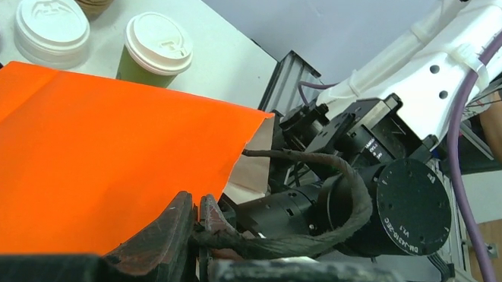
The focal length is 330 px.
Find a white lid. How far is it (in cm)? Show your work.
Pixel: (157, 39)
Edge pixels: (129, 22), (188, 66)
Size in the image = sqrt((188 - 129)^2 + (66 - 22)^2) = 74 px
Physical size: about 8.7 cm
Depth = focal length * physical size / size in the image = 330 * 8.7 / 74 = 38.8 cm
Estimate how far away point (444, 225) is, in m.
0.186
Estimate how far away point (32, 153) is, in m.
0.211
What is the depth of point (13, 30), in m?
0.440
